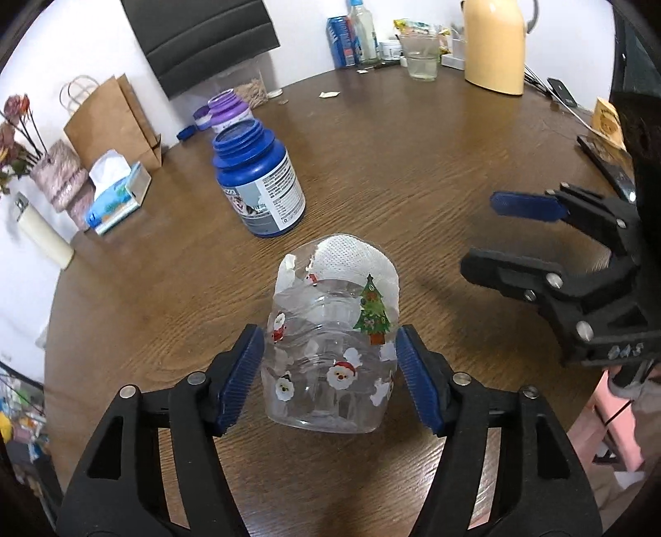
If the robot picked up the yellow jug at (494,75), it would carry it to the purple jar at (228,109) by moving it to the left in the frame.
For horizontal centring in the image, the tissue box at (124,196) has to move to the right.
toward the cup at (329,366), the camera-relative depth direction for the yellow jug at (494,75): closer
The horizontal direction the cup at (329,366) must move in the image to reach the tissue box at (124,196) is left.
With the tissue box at (124,196) as the reference, the blue-capped bottle at (255,174) lies to the right in the picture.
The way the tissue box at (124,196) must go, vertically in the frame, to land at the yellow jug at (494,75) is up.
the depth move for the tissue box at (124,196) to reach the cup at (329,366), relative to the camera, is closer
Vertical direction of the yellow jug at (494,75) from the blue-capped bottle at (255,174) in the frame: up
